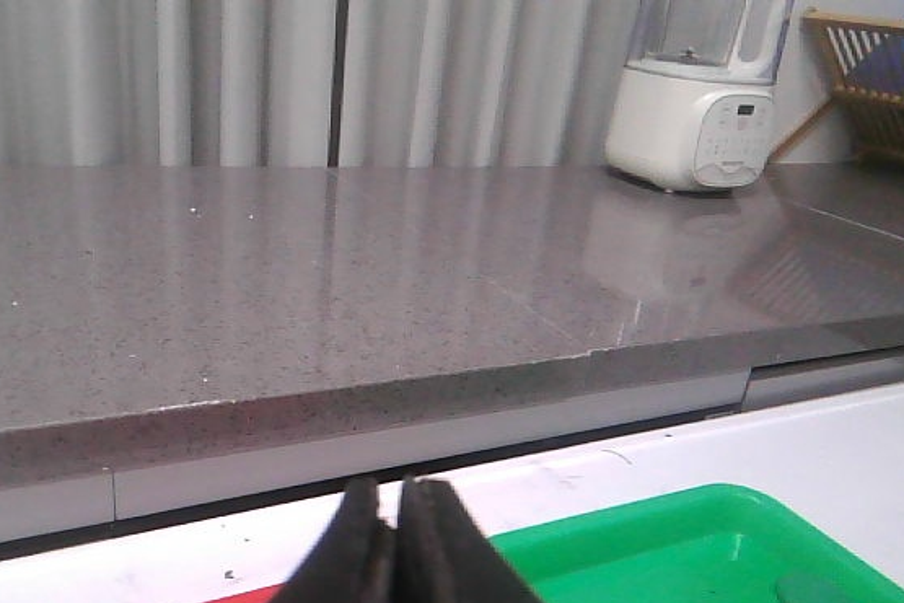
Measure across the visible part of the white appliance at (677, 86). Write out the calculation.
True size ≈ 24.1 cm
Opposite edges: (620, 78), (772, 101)
Size in the image = √((772 − 620)² + (101 − 78)²) = 154 px
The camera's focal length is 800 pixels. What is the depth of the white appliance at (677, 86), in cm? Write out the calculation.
Distance from the camera = focal length × true size ÷ size in the image = 800 × 24.1 ÷ 154 = 125.2 cm
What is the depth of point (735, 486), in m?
0.603
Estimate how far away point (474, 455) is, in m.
0.661
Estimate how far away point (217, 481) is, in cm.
56.8
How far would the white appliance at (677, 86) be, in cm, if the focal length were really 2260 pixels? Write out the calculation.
Distance from the camera = focal length × true size ÷ size in the image = 2260 × 24.1 ÷ 154 = 353.7 cm
